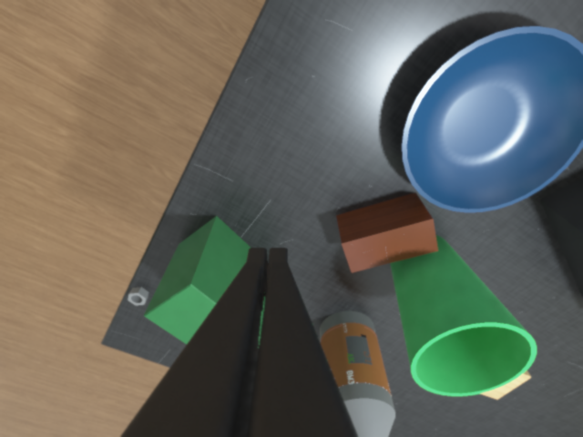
I want to know how far point <97, 208> is from the camera. 109.7 cm
Which of the block near <386, 232> and the nut near <136, 294> is the camera farther from? the nut
Q: distance between the bowl near <497, 120> and point <258, 231>? 19.9 cm
